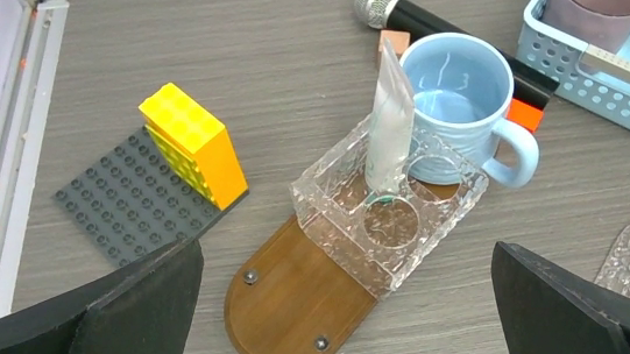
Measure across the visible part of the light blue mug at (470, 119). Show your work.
Physical size ≈ 12.5 cm
Opposite edges: (440, 34), (491, 177)
Size in pixels = √((491 - 440)² + (177 - 34)²) = 152 px
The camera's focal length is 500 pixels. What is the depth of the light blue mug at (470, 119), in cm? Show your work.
Distance from the camera = focal length · physical size / size in pixels = 500 · 12.5 / 152 = 41.1 cm
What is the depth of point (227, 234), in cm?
44.7
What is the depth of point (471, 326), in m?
0.409
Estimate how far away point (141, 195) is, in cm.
45.4
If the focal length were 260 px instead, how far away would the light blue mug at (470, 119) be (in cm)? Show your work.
Distance from the camera = focal length · physical size / size in pixels = 260 · 12.5 / 152 = 21.4 cm
